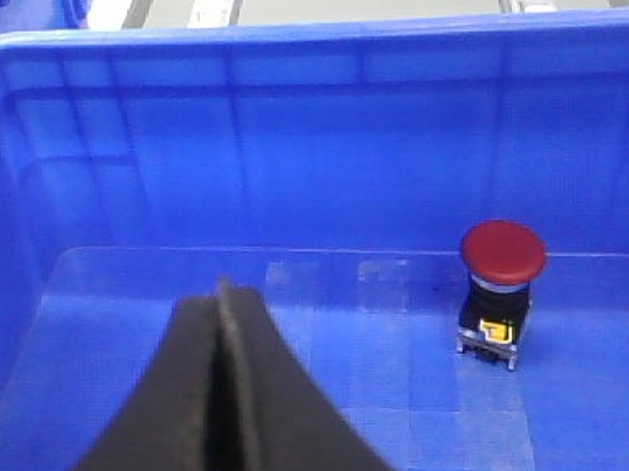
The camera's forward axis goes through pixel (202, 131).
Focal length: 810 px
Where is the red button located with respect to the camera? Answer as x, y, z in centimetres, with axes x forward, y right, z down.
[39.8, 14.6, 5.8]

